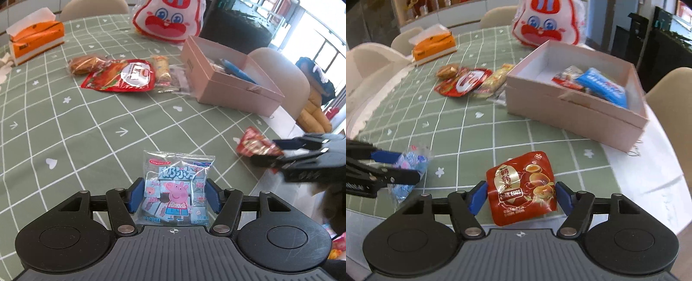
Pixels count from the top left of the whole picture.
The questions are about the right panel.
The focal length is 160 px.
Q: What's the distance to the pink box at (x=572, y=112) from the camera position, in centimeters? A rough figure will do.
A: 20 centimeters
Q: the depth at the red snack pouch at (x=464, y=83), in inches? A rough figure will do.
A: 11 inches
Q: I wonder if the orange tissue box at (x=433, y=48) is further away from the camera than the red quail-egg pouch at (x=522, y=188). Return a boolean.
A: true
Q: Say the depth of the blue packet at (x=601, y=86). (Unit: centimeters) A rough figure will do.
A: 22 centimeters
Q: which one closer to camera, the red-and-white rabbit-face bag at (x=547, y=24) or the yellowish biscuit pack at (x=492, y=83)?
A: the yellowish biscuit pack
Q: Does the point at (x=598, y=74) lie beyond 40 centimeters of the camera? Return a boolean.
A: false
